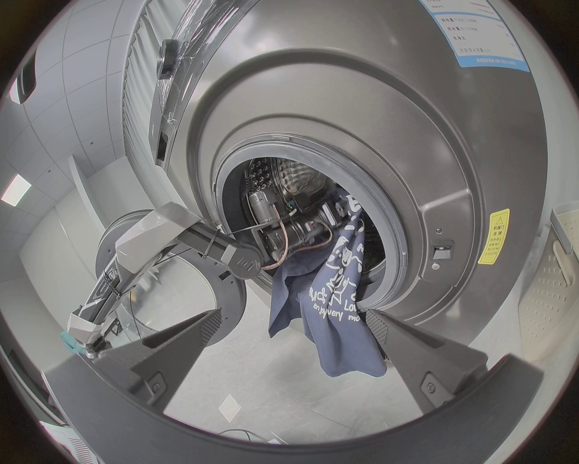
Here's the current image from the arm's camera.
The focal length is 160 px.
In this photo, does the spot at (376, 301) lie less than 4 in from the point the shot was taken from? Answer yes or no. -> No
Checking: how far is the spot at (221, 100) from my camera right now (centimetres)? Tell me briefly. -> The depth of the spot at (221, 100) is 13.1 cm.
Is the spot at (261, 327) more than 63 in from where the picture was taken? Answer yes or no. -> No
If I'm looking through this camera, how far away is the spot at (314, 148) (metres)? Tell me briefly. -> Relative to the camera, the spot at (314, 148) sits at a depth of 0.122 m.
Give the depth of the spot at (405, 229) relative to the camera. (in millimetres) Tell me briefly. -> Looking through the camera, the spot at (405, 229) is about 119 mm away.
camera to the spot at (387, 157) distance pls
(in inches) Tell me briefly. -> The spot at (387, 157) has a depth from the camera of 3.9 in.
